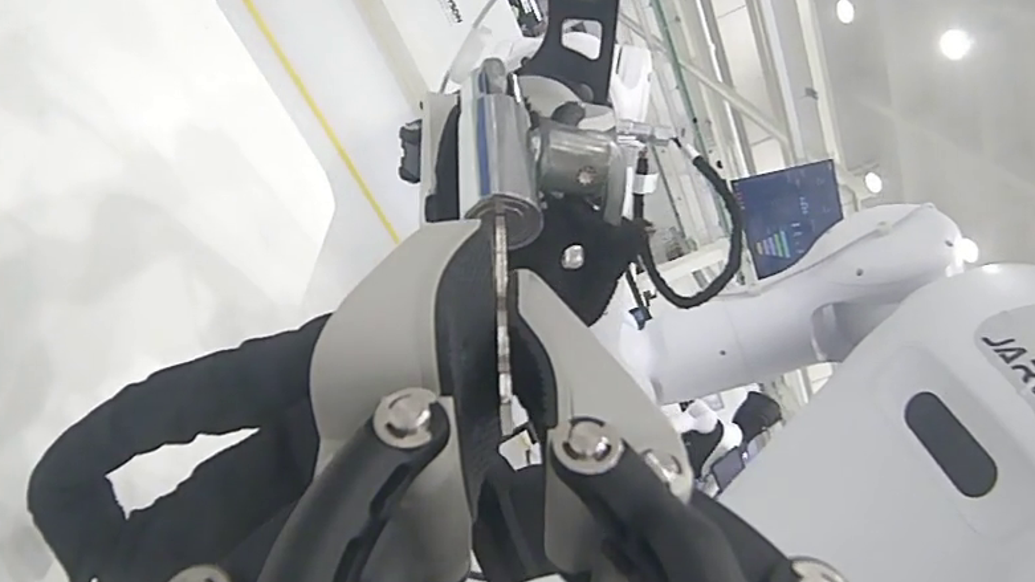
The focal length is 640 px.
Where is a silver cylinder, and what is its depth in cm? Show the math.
Location: (497, 173)
Endpoints: (459, 158), (531, 149)
Apparent size = √((531 - 459)² + (158 - 149)²) = 73 px
Physical size ≈ 1.8 cm
Distance from the camera = focal length · physical size / apparent size = 640 · 1.8 / 73 = 15.8 cm
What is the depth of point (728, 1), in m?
5.557
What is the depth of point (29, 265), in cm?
31.1
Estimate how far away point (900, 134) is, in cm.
523.1
